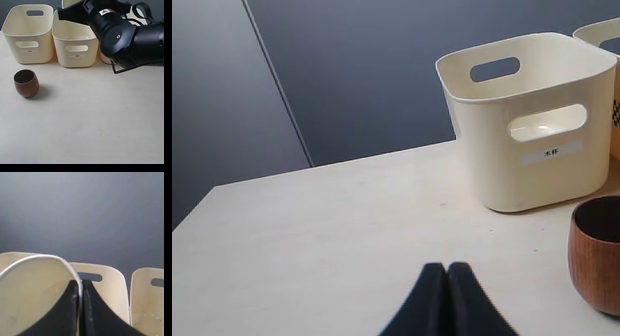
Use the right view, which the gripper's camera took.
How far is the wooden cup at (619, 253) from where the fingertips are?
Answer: 23 centimetres from the fingertips.
